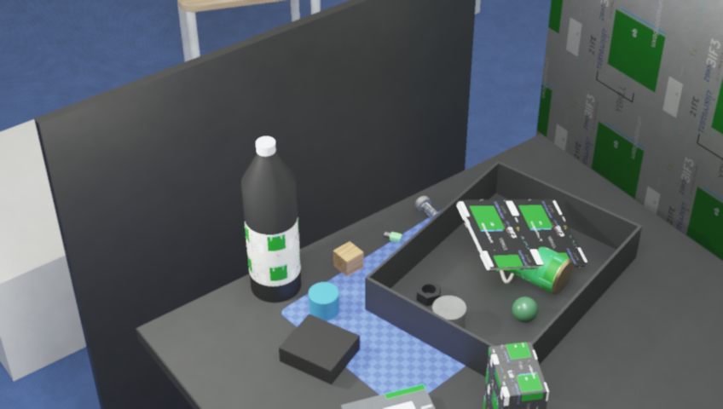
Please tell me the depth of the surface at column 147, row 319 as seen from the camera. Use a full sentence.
Along the camera's viewing axis, the surface at column 147, row 319 is 7.6 ft out.

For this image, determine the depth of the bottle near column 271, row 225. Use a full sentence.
Judging by eye, the bottle near column 271, row 225 is 6.2 ft from the camera.

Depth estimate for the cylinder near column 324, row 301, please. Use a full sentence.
The image puts the cylinder near column 324, row 301 at a depth of 6.4 ft.

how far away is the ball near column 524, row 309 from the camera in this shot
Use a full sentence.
The ball near column 524, row 309 lies at roughly 6.3 ft from the camera.

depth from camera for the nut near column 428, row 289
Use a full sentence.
Along the camera's viewing axis, the nut near column 428, row 289 is 6.6 ft out.

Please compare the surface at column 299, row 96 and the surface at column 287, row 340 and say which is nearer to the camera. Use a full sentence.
Between the surface at column 299, row 96 and the surface at column 287, row 340, the one closer to the camera is the surface at column 287, row 340.

